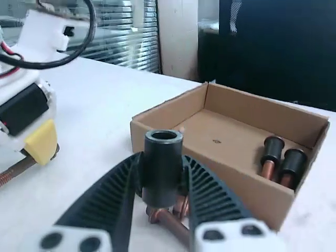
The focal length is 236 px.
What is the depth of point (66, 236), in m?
0.07
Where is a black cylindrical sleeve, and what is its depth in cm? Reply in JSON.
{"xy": [163, 143], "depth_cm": 11.2}
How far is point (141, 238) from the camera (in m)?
0.18
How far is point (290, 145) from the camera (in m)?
0.31
